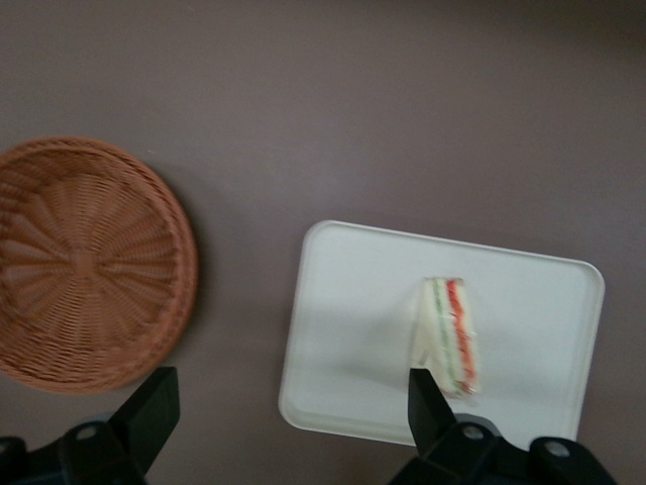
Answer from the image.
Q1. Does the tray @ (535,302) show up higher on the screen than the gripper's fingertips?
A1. Yes.

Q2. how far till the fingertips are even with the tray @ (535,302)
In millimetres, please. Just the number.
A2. 320

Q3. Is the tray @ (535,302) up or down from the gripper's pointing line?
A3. down

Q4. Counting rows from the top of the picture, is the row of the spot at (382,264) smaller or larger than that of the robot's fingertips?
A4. Smaller.

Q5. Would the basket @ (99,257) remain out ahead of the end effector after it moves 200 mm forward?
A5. Yes.

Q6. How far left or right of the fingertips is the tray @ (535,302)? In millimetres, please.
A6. right by 279

